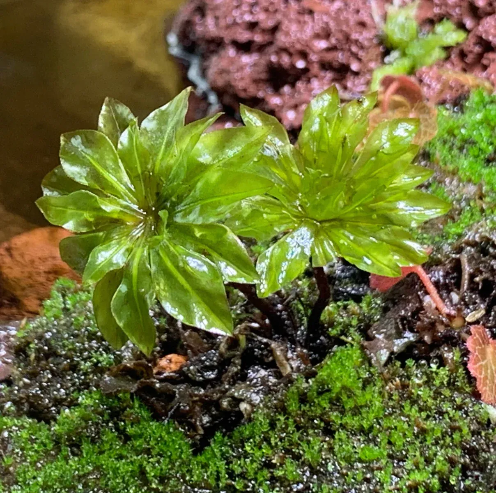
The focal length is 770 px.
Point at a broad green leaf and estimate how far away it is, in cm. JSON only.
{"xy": [136, 300], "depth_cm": 5.3}
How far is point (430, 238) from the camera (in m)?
0.075
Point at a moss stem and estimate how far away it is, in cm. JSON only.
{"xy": [320, 300], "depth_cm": 6.3}
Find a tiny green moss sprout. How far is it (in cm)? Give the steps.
Location: (154, 216)
Edges: (150, 351), (152, 113)
Span in the image = √((152 − 150)² + (351 − 113)²) = 238 px
Actual span ≈ 1.7 cm
Depth = focal length × actual span ÷ span in the image = 770 × 1.7 ÷ 238 = 5.5 cm
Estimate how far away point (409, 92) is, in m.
0.092
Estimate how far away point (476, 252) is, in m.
0.071
